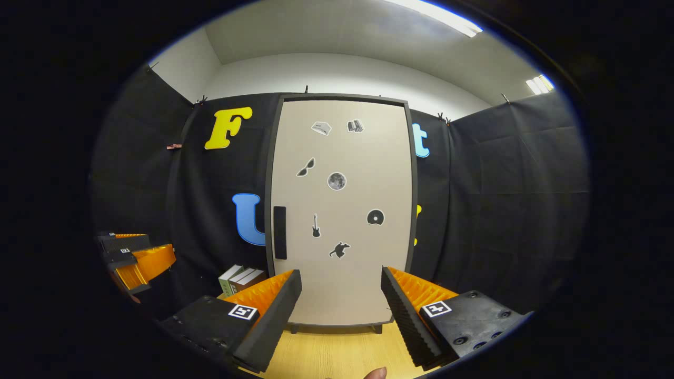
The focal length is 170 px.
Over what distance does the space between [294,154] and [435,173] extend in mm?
1041

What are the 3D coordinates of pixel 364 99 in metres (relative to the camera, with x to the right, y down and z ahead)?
(0.074, -0.301, 0.403)

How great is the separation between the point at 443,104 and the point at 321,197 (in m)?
1.744

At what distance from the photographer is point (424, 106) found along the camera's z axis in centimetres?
118.5

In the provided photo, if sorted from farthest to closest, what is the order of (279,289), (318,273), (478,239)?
(478,239)
(318,273)
(279,289)

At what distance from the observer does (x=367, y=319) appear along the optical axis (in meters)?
0.372

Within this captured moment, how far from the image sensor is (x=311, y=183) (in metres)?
0.387

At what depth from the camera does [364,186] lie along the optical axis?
38.9cm

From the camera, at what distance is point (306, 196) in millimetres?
385

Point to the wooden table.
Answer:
[337, 352]

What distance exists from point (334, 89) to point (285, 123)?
92.3cm

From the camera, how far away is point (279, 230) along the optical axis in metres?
0.369

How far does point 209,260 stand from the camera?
72.5 cm

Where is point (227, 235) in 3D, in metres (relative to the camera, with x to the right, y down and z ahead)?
(-0.618, 0.262, 0.768)

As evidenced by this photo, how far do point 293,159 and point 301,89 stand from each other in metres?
0.926

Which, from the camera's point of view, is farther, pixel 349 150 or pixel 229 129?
pixel 229 129

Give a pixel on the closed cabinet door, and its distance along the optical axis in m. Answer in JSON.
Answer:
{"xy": [341, 210], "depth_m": 0.385}

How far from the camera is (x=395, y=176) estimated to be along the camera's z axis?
15.35 inches
